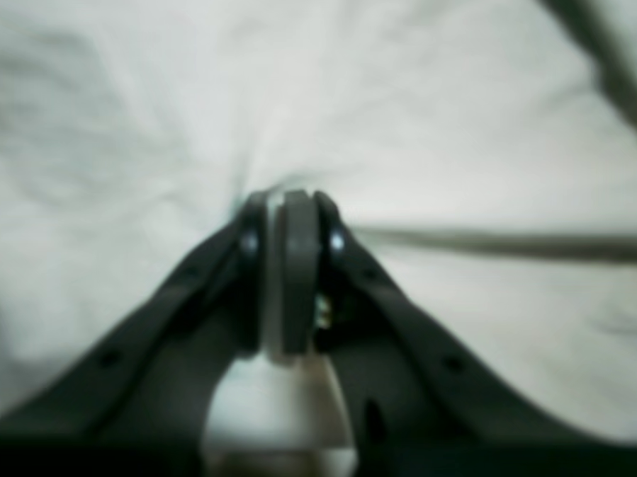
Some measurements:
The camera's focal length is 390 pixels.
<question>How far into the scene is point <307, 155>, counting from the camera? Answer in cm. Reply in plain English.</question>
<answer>It's about 13.2 cm away.</answer>
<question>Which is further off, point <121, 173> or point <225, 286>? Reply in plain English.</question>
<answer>Point <121, 173> is the farther one.</answer>
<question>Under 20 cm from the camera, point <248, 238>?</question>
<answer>yes</answer>
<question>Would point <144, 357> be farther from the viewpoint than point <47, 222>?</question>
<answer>no</answer>
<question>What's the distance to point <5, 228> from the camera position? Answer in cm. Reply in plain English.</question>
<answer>I'd say 10.9 cm.</answer>
